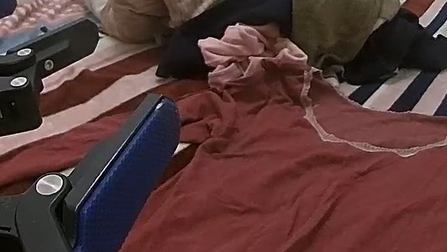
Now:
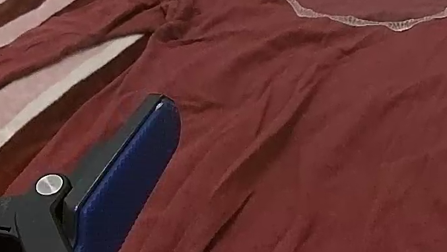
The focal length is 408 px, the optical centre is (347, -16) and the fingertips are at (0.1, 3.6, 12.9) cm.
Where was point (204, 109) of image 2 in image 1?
[245, 212]
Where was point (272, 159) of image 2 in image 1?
out of view
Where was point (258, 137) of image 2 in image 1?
[290, 237]
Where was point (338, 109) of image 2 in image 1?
[354, 219]
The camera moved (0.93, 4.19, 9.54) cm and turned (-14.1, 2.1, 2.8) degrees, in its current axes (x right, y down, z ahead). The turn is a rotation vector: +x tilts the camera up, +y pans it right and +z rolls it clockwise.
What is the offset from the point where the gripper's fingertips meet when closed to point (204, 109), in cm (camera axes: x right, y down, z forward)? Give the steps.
Match in image 1: (245, 212)
Lens distortion: large, but it mostly cancels out here
With the camera's turn undone = (245, 212) rotated by (14.1, -2.1, -2.8) degrees = (248, 100)
Disparity in x = 248 - 204 = 44 px
Pixels from centre = 248 - 347 = -99 px
Depth = (focal length * move right - pixels from centre * move ahead) / disparity = (408 * 0.93 - (-99) * 9.54) / 44 = (379.44 - (-944.46)) / 44 = 1323.9 / 44 = 30.1 cm
Right of the camera: about -11.4 cm
Down from the camera: about 10.0 cm
From the fingertips = (right, down, depth) - fingertips = (-11.4, 10.0, 30.1) - (0.1, 3.6, 12.9) = (-11.5, 6.4, 17.2) cm
Between the fingers? no
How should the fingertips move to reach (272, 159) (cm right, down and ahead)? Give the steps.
Match in image 1: out of view, so can't triangulate
Estimated depth: about 26.3 cm
Right of the camera: about -5.2 cm
Down from the camera: about 12.2 cm
From the fingertips = (right, down, depth) - fingertips = (-5.2, 12.2, 26.3) - (0.1, 3.6, 12.9) = (-5.3, 8.6, 13.4) cm
Between the fingers? no
